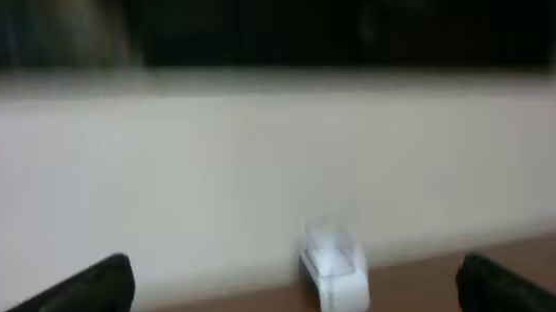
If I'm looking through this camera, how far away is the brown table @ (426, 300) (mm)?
Somewhere near 550 millimeters.
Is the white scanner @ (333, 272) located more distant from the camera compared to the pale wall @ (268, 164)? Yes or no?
No
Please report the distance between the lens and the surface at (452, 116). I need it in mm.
The depth is 733 millimeters.
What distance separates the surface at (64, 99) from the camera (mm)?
It's roughly 552 millimeters from the lens.
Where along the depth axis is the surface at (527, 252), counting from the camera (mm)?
709 millimeters.
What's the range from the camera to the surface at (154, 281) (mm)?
That's 610 millimeters.
